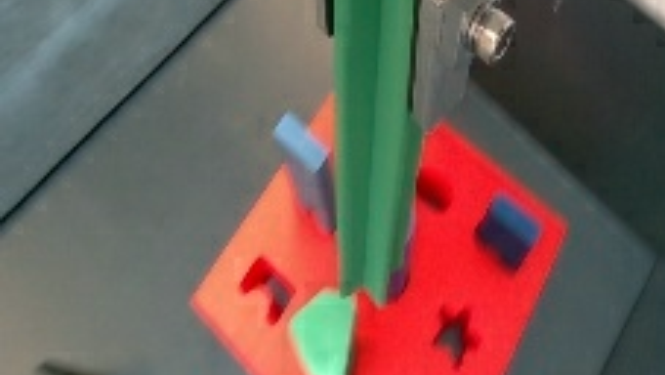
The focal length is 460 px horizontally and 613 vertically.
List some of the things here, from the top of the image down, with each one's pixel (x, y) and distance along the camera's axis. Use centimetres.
blue block: [309, 162], 31.1 cm
blue block: [505, 229], 35.1 cm

